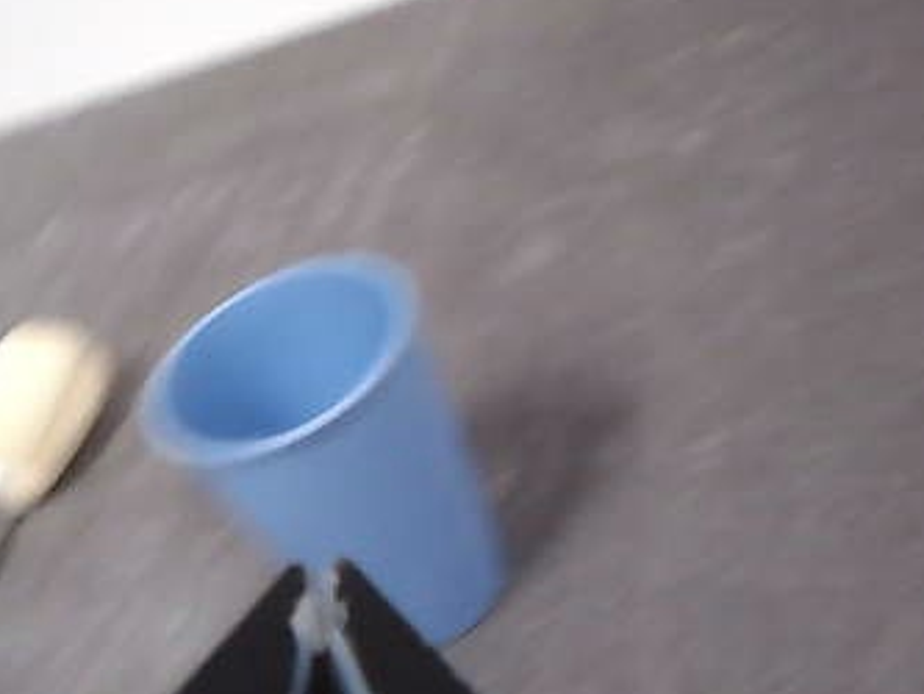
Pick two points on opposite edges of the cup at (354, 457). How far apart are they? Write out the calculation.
Real size ≈ 7.0 cm
Endpoints: (226, 501), (457, 423)
Size in the image = sqrt((457 - 226)^2 + (501 - 423)^2) = 244 px
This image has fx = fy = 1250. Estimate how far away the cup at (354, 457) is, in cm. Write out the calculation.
Depth = focal length * real size / size in the image = 1250 * 7.0 / 244 = 35.9 cm
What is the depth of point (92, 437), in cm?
56.8
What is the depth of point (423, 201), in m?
0.596
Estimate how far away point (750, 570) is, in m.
0.358
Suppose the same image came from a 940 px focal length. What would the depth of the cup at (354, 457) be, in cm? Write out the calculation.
Depth = focal length * real size / size in the image = 940 * 7.0 / 244 = 27.0 cm
